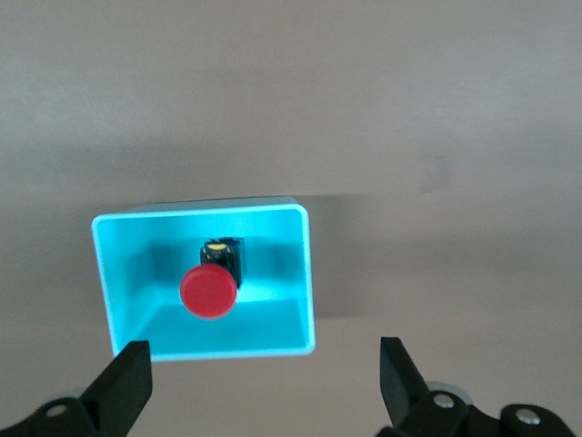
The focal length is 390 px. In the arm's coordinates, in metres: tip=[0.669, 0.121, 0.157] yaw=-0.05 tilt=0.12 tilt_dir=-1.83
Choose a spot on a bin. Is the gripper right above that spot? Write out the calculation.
Bin: at (304, 278)
Spot straight below the gripper: (284, 234)
Error right in the picture ≈ 0.017 m
Error up in the picture ≈ -0.012 m
Picture right, in the arm's axes = (cos(yaw), sin(yaw)) = (cos(-0.05), sin(-0.05)) = (0.999, -0.050)
Picture up, in the arm's axes = (-sin(yaw), cos(yaw)) = (0.050, 0.999)
Move = error right × picture right + error up × picture up = 0.017 × (0.999, -0.050) + (-0.012) × (0.050, 0.999) = (0.016, -0.013) m
Target = tip + move = (0.669, 0.121) + (0.016, -0.013) = (0.685, 0.108) m
Length of the move = √(0.016² + (-0.013)²) = 0.021 m
Lined up (within 0.02 m)? 0.021 ≥ 0.02, so no
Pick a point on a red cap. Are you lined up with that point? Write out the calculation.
Red cap: at (207, 290)
Spot straight below the gripper: (284, 234)
Error right in the picture ≈ -0.047 m
Error up in the picture ≈ -0.013 m
Picture right, in the arm's axes = (cos(yaw), sin(yaw)) = (cos(-0.05), sin(-0.05)) = (0.999, -0.050)
Picture up, in the arm's axes = (-sin(yaw), cos(yaw)) = (0.050, 0.999)
Move = error right × picture right + error up × picture up = -0.047 × (0.999, -0.050) + (-0.013) × (0.050, 0.999) = (-0.048, -0.011) m
Target = tip + move = (0.669, 0.121) + (-0.048, -0.011) = (0.621, 0.110) m
Length of the move = √((-0.048)² + (-0.011)²) = 0.049 m
Lined up (within 0.02 m)? 0.049 ≥ 0.02, so no
